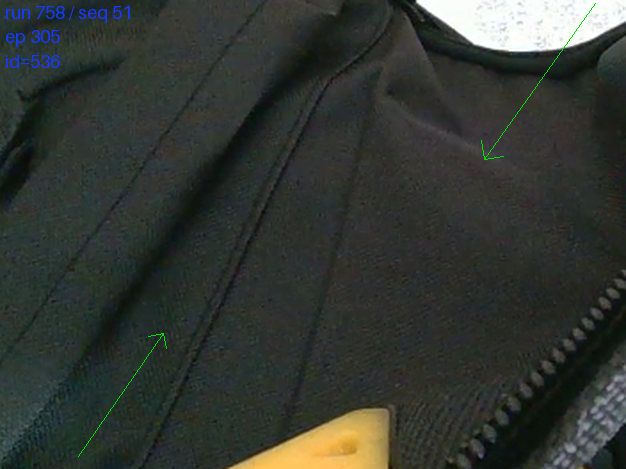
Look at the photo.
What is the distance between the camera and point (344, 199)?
It's 10.2 inches away.
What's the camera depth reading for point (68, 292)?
Roughly 8.8 inches.
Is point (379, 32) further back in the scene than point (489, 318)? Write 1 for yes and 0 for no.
1
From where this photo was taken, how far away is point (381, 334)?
Close to 9.4 inches.
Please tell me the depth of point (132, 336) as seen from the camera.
Estimated at 9.3 inches.
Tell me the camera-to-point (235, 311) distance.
Depth: 9.5 inches.
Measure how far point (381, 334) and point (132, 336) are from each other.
They're about 3.2 inches apart.
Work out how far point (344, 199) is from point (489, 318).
Estimated: 2.7 inches.
